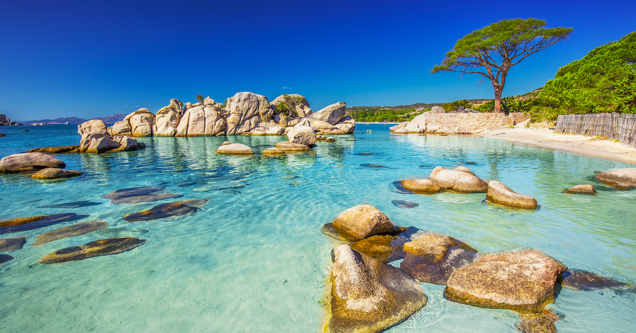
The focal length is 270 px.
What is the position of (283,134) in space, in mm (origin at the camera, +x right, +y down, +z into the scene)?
(-5623, -5108, 43469)

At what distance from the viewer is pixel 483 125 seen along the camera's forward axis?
3753 centimetres

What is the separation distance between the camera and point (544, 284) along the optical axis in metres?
3.20

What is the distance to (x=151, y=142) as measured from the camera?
2931 centimetres

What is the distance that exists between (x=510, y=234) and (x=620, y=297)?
2.00 m

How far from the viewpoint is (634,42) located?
27.5 metres

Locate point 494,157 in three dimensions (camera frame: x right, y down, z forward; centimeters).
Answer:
(1062, -53, 1612)

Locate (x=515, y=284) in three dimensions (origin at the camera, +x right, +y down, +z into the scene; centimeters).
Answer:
(240, 143, 326)

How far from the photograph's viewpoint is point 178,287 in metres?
3.72

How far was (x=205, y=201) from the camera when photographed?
25.0 feet

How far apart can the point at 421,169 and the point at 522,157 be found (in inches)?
306

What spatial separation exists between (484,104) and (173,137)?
2066 inches

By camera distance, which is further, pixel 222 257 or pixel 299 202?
pixel 299 202

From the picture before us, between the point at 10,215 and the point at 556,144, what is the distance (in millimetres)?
29222

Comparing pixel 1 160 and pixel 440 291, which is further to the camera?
pixel 1 160

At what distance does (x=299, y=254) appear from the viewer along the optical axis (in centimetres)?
471

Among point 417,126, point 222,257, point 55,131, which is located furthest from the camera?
point 55,131

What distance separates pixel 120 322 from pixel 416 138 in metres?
34.1

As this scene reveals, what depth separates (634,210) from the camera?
654 centimetres

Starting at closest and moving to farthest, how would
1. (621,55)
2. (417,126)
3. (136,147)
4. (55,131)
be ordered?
(136,147) < (621,55) < (417,126) < (55,131)

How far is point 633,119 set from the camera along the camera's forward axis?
14.9m

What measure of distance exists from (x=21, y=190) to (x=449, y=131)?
43.0 meters

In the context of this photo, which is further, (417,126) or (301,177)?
(417,126)
